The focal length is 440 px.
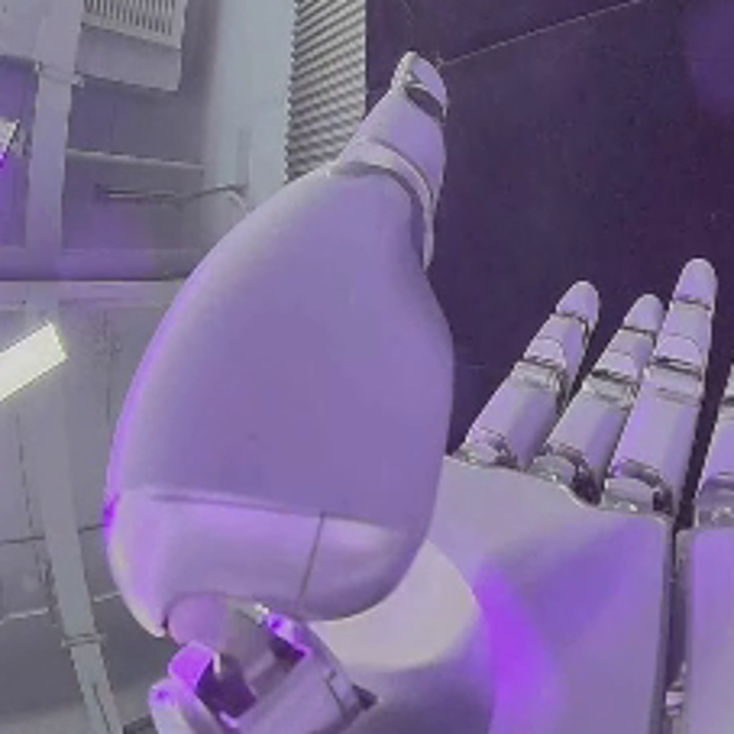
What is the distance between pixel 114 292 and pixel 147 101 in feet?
2.23

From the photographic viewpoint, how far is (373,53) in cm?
99.0

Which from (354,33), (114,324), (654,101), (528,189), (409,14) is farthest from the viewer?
(114,324)

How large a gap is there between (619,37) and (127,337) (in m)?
1.84

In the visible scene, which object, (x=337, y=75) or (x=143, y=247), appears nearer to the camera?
(x=337, y=75)

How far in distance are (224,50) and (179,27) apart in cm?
24.1

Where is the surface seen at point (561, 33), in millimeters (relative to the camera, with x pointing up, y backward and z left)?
(429, -574, -316)

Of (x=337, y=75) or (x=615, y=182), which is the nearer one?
(x=615, y=182)

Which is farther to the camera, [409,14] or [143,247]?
[143,247]

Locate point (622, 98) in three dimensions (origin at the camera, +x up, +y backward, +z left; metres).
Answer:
(0.305, -0.517, -0.379)

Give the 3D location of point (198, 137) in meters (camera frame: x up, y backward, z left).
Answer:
(0.826, -1.906, 0.833)

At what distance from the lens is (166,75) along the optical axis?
1.73m

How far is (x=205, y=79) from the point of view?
1.86 meters

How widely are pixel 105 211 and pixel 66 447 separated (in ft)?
2.49

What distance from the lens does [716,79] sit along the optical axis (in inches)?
15.73

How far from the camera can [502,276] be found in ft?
2.49

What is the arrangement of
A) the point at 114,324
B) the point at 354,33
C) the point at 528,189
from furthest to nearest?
the point at 114,324 → the point at 354,33 → the point at 528,189

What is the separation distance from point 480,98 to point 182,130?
5.309ft

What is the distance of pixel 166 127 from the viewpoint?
1.78m

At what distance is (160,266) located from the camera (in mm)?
1853

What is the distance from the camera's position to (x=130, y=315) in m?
1.76

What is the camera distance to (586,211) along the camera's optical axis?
60.3 centimetres

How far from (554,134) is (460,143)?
21.7cm
